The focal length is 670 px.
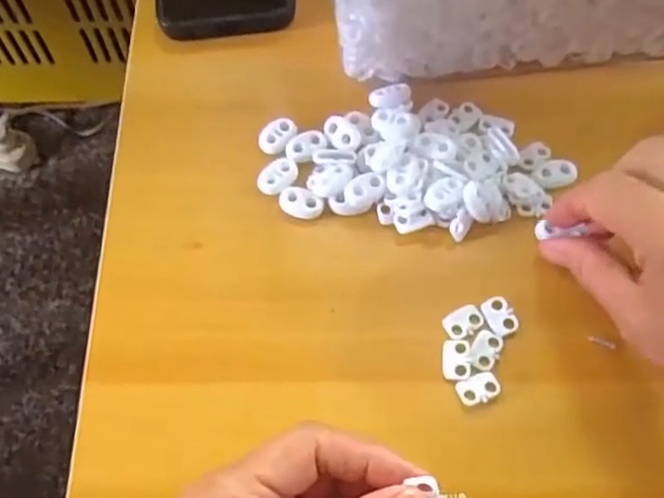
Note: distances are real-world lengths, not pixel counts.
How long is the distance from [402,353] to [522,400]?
0.187ft

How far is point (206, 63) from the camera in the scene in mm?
374

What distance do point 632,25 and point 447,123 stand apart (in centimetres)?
10.5

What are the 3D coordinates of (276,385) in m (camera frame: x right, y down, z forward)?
(-0.026, 0.064, 0.313)

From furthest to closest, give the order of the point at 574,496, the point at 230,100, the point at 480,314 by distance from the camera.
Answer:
the point at 230,100 → the point at 480,314 → the point at 574,496

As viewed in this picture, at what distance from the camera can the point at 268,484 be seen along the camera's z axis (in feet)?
0.741

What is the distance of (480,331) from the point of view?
1.036 feet

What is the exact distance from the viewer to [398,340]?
0.316m

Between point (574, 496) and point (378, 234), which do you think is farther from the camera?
point (378, 234)

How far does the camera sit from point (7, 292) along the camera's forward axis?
89.3cm

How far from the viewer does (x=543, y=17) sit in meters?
0.338

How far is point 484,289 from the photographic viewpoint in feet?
1.070

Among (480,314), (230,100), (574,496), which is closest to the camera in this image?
(574,496)

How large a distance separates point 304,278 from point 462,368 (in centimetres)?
8.6

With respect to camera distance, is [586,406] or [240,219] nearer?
[586,406]

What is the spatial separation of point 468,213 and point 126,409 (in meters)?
0.186

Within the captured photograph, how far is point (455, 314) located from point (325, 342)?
6.3 centimetres

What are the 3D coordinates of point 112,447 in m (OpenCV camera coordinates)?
(-0.097, 0.088, 0.294)

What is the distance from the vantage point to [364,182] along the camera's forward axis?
336mm

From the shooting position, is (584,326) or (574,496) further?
(584,326)

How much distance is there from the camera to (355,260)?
0.333 meters

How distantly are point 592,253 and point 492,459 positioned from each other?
10.1 centimetres

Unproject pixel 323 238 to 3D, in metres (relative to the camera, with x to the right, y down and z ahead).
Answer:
(-0.004, -0.005, 0.338)
